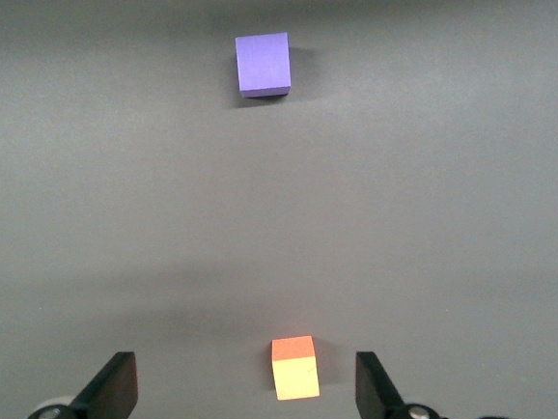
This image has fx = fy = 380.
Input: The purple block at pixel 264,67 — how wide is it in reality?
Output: Maybe 6 centimeters.
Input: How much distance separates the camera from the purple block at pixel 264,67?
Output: 44 centimeters, roughly.
